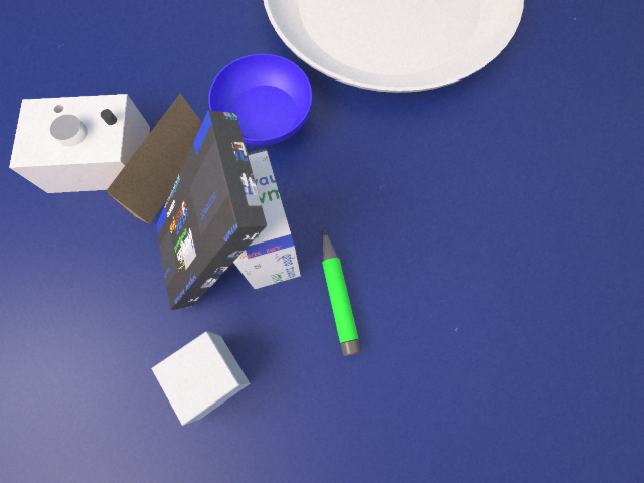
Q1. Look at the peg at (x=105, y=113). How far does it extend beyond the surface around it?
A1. ~9 millimetres

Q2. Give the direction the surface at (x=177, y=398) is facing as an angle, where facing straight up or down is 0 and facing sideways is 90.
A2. ~0 degrees

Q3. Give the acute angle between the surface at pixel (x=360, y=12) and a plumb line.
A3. ~90 degrees

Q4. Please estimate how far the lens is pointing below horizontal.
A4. ~72 degrees

